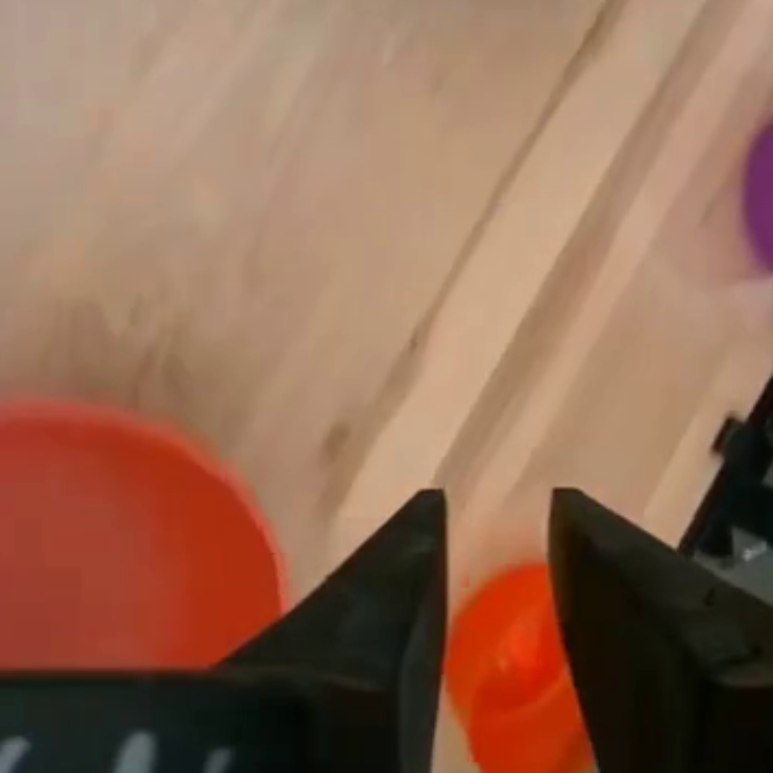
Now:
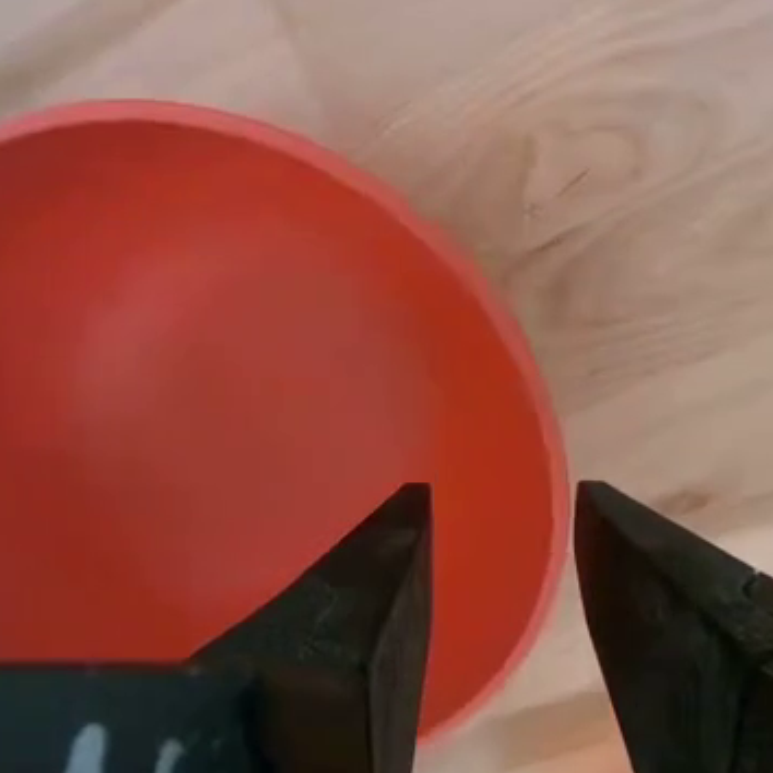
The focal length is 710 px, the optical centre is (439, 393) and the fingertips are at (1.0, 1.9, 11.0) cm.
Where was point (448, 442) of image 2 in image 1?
[173, 507]
